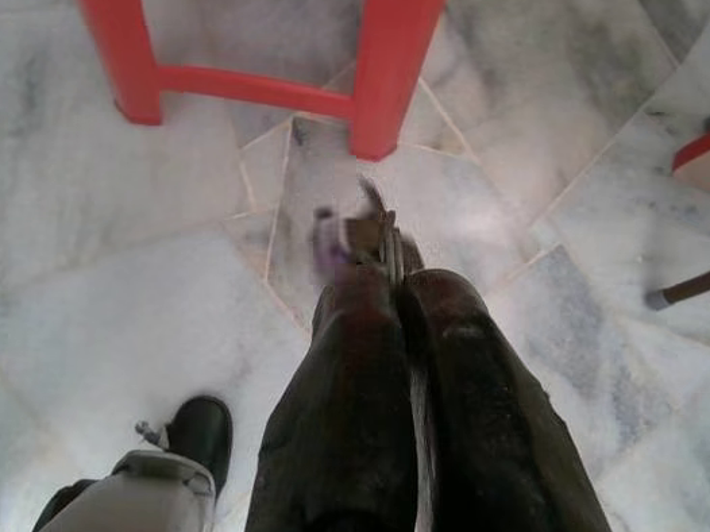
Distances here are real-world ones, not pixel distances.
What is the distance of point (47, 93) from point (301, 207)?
33.1 cm

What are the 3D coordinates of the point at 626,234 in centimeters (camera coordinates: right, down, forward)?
(37.2, -4.4, 74.2)

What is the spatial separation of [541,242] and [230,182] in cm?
41.1

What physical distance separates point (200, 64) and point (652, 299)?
2.194 ft

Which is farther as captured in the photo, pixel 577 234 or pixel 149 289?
pixel 577 234

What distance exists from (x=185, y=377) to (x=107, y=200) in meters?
0.229

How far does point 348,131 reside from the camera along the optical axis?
695 mm

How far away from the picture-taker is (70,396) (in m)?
0.619

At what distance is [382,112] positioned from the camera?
56.1 centimetres

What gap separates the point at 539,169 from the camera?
731 millimetres

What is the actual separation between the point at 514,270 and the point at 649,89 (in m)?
0.341

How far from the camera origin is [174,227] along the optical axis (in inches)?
25.68

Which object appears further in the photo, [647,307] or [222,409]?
[647,307]

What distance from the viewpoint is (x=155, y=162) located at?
65.6cm

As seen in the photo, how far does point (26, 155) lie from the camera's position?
0.636m

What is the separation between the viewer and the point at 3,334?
0.615 m

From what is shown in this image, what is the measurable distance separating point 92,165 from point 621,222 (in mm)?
688

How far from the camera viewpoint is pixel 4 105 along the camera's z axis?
63.8 cm

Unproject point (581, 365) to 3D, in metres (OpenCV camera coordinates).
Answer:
(0.297, 0.130, 0.715)

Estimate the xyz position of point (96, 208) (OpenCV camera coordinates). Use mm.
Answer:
(-306, -68, 642)
